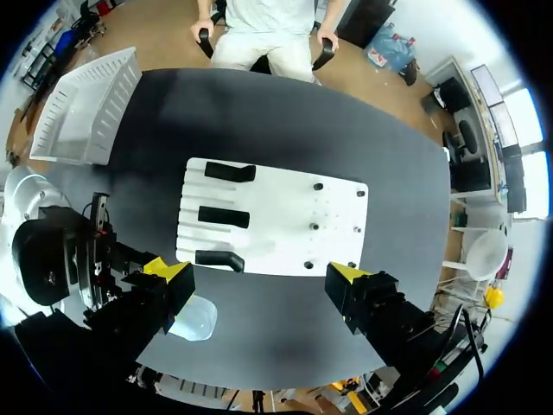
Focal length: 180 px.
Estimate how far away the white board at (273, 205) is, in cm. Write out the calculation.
Actual span: about 15.7 cm
Edges: (264, 273), (279, 169)
Span in the image = sqrt((279 - 264)^2 + (273 - 169)^2) = 105 px
Distance from the camera = focal length * actual span / span in the image = 180 * 15.7 / 105 = 26.9 cm
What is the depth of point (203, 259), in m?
0.225
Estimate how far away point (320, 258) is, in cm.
26.8
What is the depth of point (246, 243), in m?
0.257
